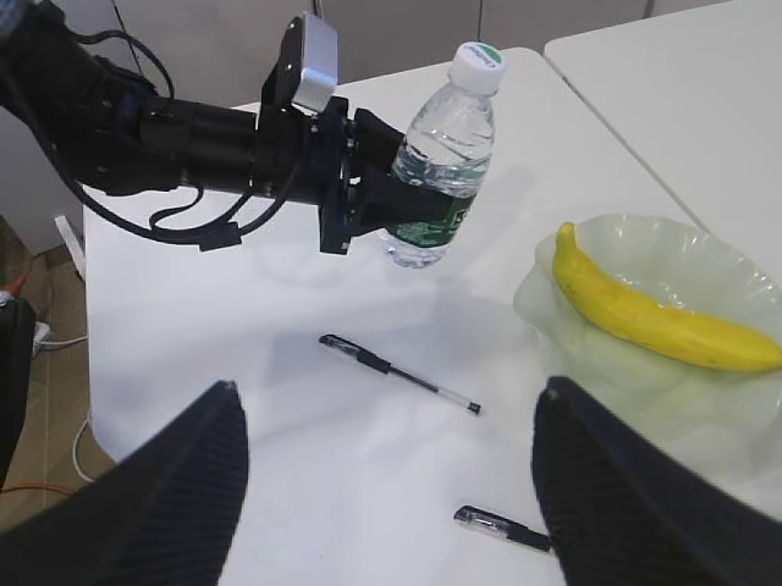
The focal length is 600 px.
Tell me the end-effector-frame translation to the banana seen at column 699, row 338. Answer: right 10.1 inches; down 7.1 inches; forward 12.3 inches
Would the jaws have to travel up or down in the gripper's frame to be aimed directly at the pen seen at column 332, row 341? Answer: down
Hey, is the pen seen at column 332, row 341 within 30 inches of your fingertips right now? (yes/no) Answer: yes
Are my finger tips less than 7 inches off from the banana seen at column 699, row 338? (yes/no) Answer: no
